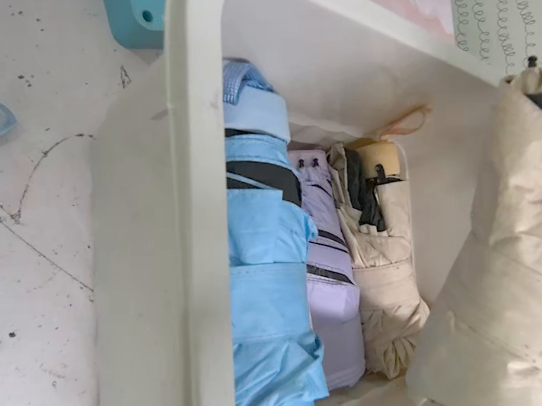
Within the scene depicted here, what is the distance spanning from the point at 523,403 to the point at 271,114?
6.37 inches

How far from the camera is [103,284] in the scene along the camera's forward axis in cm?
22.2

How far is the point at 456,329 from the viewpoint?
186mm

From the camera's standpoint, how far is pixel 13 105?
0.743ft

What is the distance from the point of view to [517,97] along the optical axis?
0.17 metres

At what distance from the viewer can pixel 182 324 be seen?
120mm

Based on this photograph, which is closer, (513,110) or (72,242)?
(513,110)

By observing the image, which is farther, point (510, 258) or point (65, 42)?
point (65, 42)

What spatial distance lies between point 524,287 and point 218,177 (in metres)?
0.13

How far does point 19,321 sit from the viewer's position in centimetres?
21.9

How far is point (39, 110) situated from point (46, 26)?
0.04 meters

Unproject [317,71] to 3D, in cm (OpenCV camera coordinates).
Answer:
(2.3, -6.0, 21.8)

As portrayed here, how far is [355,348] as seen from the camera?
31.3 cm

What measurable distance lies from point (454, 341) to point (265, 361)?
81 millimetres

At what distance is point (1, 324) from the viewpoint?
0.21 meters

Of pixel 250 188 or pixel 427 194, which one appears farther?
pixel 427 194

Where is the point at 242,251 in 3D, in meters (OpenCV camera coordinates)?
(-0.012, 0.020, 0.194)

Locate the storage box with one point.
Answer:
(208, 308)
